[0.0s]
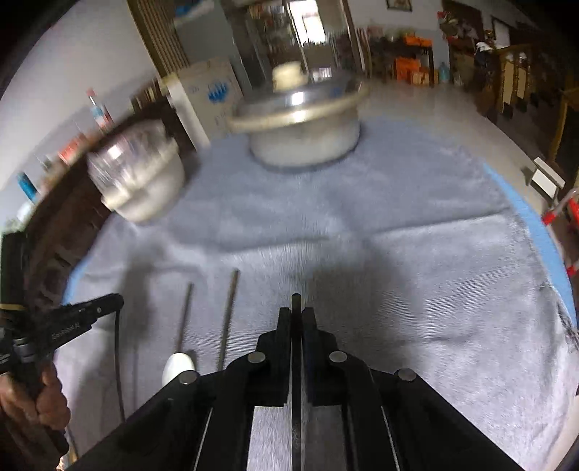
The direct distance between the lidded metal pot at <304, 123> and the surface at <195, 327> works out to 24.6 cm.
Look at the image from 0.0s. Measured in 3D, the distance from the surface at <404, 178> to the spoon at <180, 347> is 30.5 cm.
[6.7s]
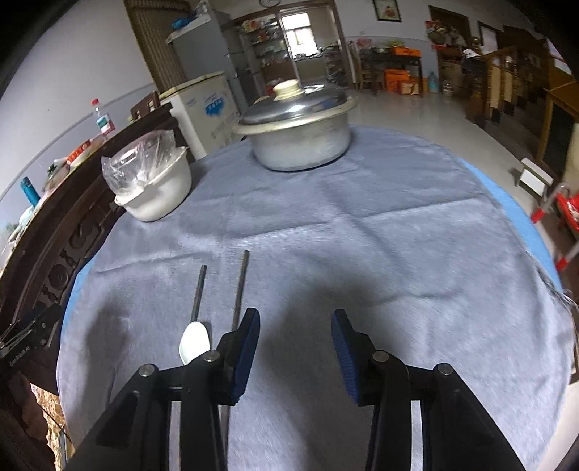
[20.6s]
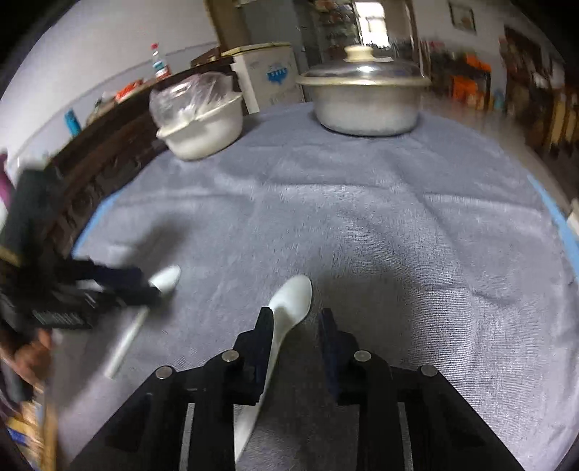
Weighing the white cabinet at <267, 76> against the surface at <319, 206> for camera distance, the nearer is the surface at <319, 206>.
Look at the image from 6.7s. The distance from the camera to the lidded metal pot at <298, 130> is 27.8 cm.
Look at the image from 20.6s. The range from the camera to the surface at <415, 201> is 18.1 cm.
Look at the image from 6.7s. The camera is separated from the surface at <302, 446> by 11.8 cm.
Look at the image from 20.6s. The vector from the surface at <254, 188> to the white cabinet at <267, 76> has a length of 179.4 cm.
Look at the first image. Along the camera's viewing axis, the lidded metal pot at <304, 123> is 22.5 cm out.
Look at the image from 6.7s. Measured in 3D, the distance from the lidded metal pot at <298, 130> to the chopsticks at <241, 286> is 22.3 cm.
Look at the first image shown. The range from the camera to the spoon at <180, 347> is 17.5 cm.
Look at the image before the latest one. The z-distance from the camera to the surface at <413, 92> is 253.5 cm.
